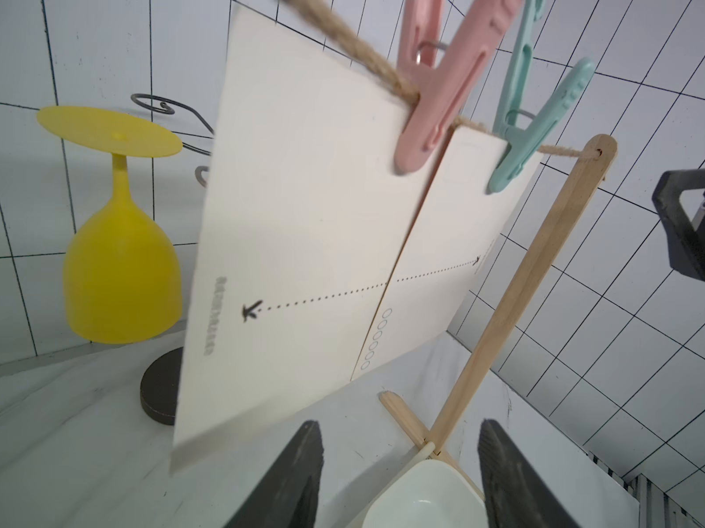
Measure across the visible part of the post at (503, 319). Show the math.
Physical size ≈ 42.7 cm
Edges: (433, 442), (609, 135)
Size in pixels = sqrt((609 - 433)^2 + (442 - 135)^2) = 354 px
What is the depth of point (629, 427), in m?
0.574
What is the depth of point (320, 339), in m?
0.133
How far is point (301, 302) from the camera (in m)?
0.111
